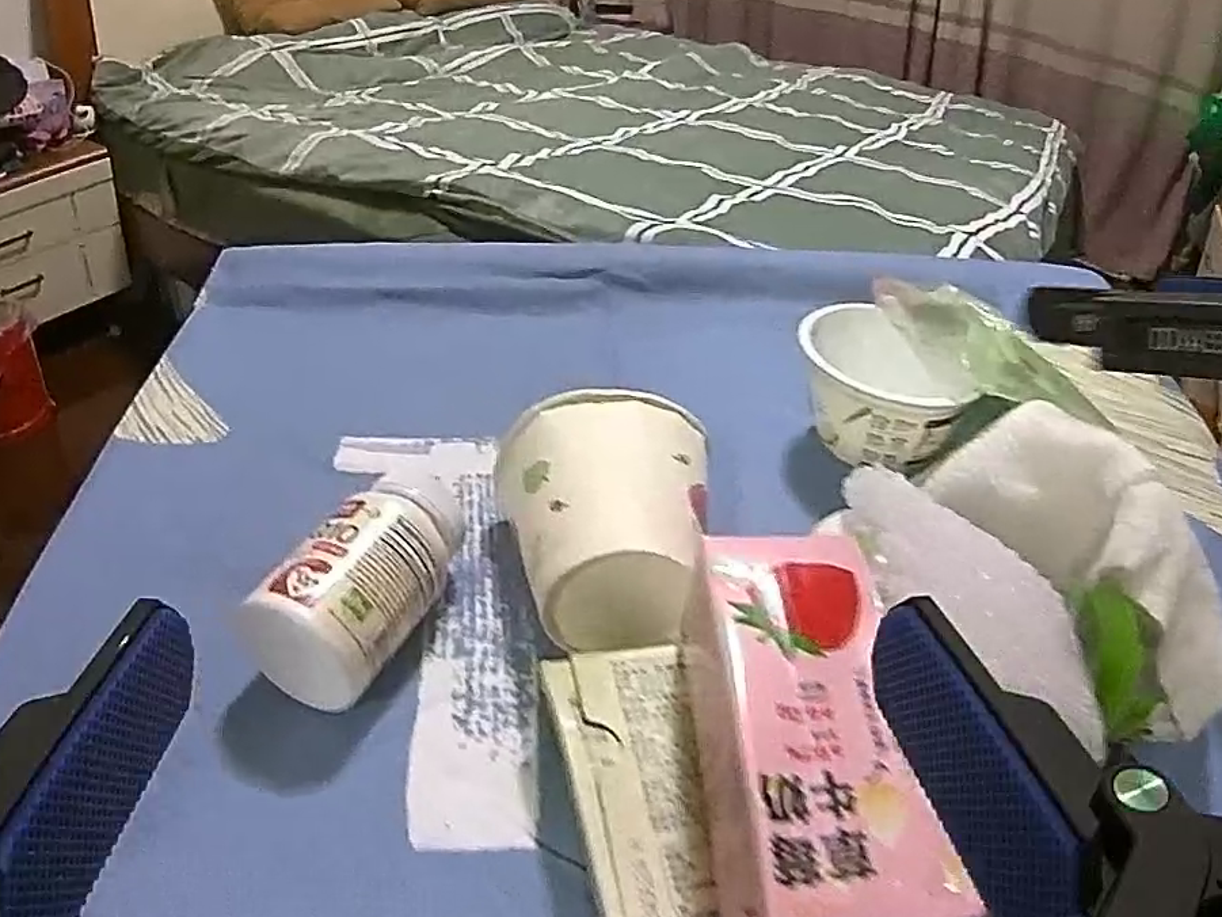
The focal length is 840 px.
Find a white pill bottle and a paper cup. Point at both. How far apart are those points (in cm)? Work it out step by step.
White pill bottle: at (360, 589), depth: about 25.0 cm
Paper cup: at (611, 521), depth: about 26.1 cm
Gap across the image: about 8.1 cm
Depth gap = 26.1 - 25.0 = 1.1 cm
Distance = sqrt(gap across the image^2 + depth gap^2) = sqrt(8.1^2 + 1.1^2) = 8.2 cm
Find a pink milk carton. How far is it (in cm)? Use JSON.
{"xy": [814, 779], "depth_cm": 15.9}
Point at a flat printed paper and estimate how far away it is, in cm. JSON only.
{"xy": [475, 711], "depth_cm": 25.9}
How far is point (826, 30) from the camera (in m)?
2.931
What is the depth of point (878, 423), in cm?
34.2
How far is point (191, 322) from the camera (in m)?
0.465
